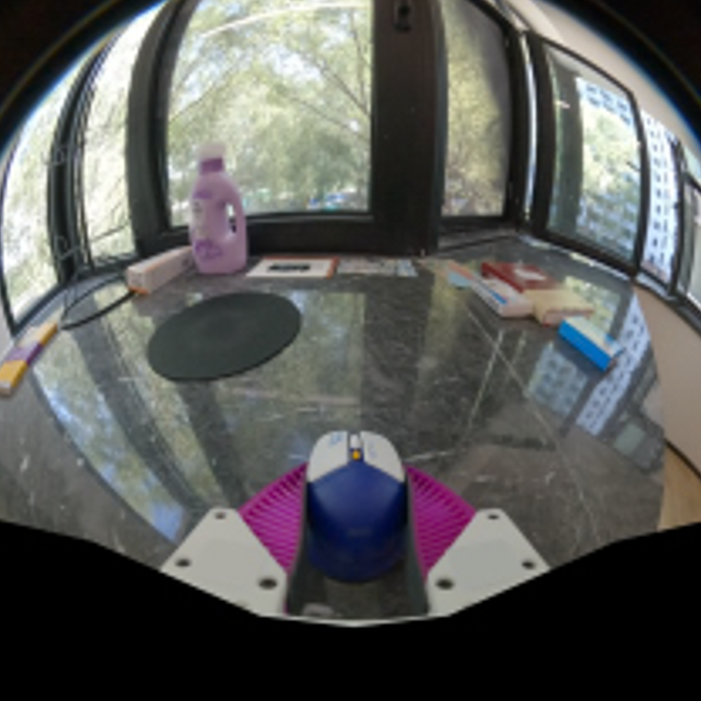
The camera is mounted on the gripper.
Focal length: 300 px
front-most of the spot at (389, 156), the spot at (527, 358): the spot at (527, 358)
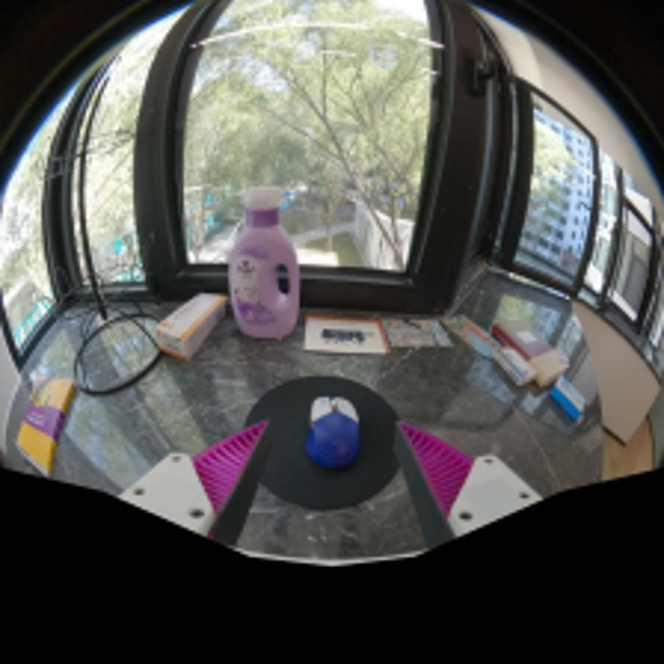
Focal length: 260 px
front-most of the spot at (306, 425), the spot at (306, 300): the spot at (306, 425)
